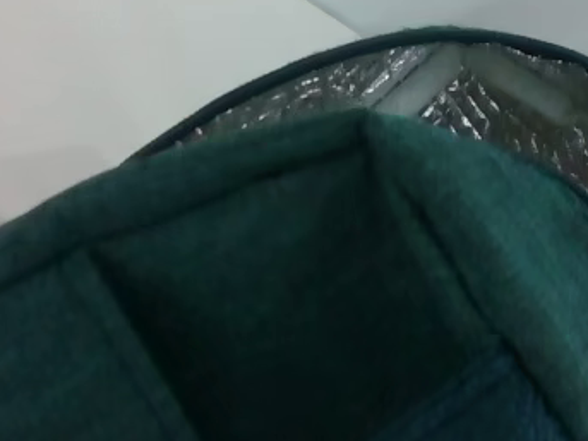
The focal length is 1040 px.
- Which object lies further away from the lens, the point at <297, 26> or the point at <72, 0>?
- The point at <297, 26>.
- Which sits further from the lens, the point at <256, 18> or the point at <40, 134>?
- The point at <256, 18>.
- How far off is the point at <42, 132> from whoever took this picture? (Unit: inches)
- Approximately 14 in.
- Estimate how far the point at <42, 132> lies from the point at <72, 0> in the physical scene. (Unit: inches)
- Approximately 4 in.
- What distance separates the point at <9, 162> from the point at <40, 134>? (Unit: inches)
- Approximately 1 in.
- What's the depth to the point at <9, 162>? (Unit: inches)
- Approximately 14 in.
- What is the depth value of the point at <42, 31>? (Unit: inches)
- Approximately 16 in.
